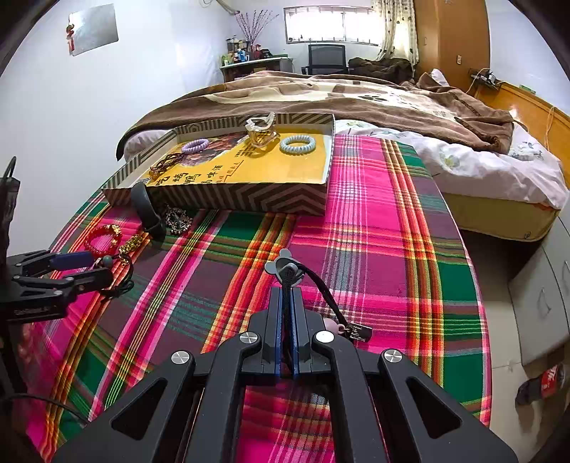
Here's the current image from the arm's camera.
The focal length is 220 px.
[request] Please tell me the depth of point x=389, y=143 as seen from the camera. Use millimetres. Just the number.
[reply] 311
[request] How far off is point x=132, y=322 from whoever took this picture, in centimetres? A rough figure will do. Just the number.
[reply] 14
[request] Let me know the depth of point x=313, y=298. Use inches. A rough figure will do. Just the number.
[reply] 6
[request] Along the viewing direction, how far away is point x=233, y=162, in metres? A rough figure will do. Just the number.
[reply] 0.29
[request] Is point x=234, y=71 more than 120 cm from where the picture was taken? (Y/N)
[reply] Y
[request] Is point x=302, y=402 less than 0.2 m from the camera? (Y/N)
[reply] Y
